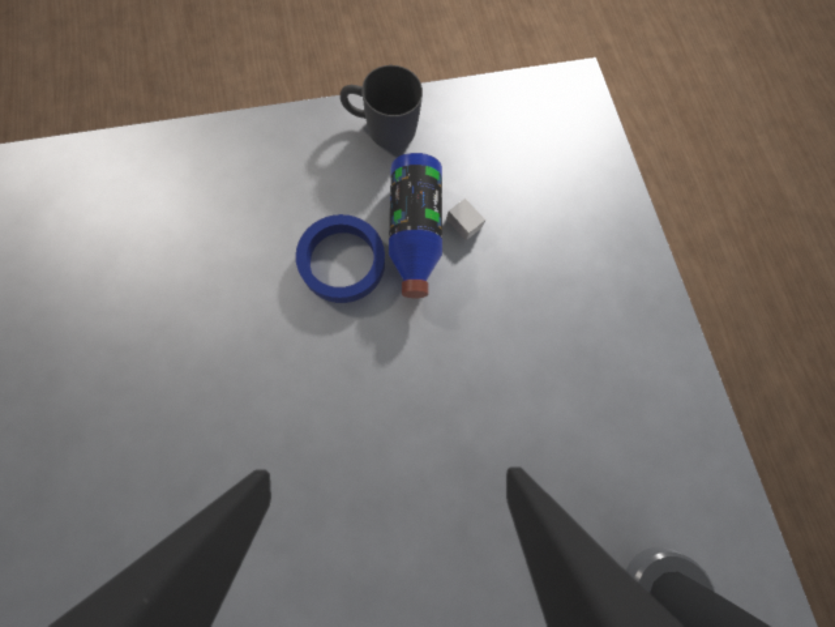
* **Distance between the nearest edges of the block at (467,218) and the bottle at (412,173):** 0.9 centimetres
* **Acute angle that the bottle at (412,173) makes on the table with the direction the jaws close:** 89 degrees
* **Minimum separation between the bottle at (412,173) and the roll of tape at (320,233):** 0.5 centimetres
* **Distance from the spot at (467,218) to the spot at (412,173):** 8.5 centimetres
